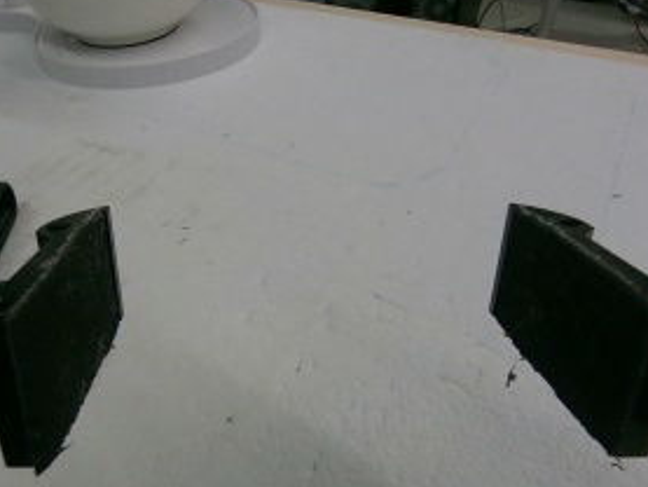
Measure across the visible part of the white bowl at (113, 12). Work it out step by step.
Actual size ≈ 9.6 cm
Edges: (38, 15), (185, 15)
Size in pixels = 185 − 38 = 147 px
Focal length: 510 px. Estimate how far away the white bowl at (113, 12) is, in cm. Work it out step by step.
Depth = focal length × actual size ÷ size in pixels = 510 × 9.6 ÷ 147 = 33.3 cm
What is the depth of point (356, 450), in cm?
14.5
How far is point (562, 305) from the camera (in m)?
0.089
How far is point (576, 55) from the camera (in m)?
0.330
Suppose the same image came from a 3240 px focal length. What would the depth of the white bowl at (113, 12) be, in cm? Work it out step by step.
Depth = focal length × actual size ÷ size in pixels = 3240 × 9.6 ÷ 147 = 211.6 cm
